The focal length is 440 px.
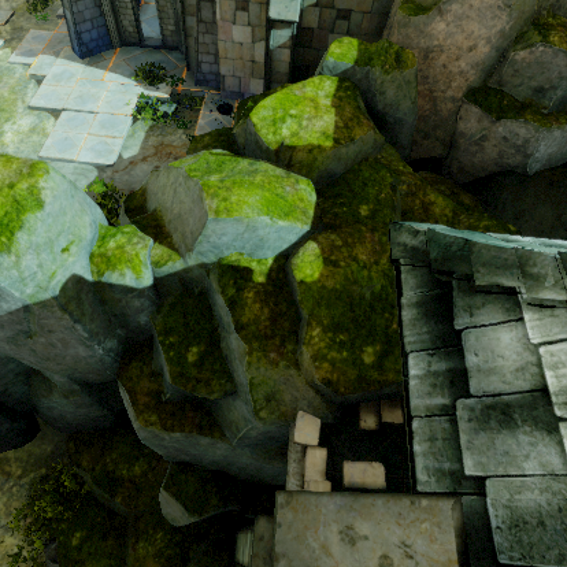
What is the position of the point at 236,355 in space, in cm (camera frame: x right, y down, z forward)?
(-77, 113, 722)

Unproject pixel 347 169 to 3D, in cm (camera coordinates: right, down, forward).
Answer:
(130, -238, 883)

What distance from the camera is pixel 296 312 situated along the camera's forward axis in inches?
289

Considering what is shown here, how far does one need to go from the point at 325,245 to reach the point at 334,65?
15.1ft

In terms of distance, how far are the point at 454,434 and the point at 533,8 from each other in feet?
32.7

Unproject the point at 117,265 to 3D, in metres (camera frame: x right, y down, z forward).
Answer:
(-2.80, -0.34, 7.31)

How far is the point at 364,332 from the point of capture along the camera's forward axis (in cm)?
709

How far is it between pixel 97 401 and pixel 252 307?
497 cm

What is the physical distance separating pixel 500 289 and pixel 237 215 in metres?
5.03

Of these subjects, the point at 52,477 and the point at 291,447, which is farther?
the point at 52,477

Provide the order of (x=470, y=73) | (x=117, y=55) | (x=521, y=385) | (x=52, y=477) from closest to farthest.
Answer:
(x=521, y=385)
(x=470, y=73)
(x=52, y=477)
(x=117, y=55)

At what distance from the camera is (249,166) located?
818 cm

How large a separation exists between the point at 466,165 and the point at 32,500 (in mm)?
14102

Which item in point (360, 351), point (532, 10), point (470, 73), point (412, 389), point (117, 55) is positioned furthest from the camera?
point (117, 55)

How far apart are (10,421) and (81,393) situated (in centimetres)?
217

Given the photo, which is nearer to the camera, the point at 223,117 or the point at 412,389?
the point at 412,389

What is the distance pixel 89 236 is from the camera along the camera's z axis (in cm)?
726

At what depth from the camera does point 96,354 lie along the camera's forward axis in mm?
7856

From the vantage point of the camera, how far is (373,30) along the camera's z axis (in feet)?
40.6

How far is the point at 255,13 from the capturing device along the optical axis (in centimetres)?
1213

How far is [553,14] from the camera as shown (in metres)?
8.95

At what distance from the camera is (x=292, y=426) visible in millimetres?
7214

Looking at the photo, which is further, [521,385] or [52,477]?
[52,477]
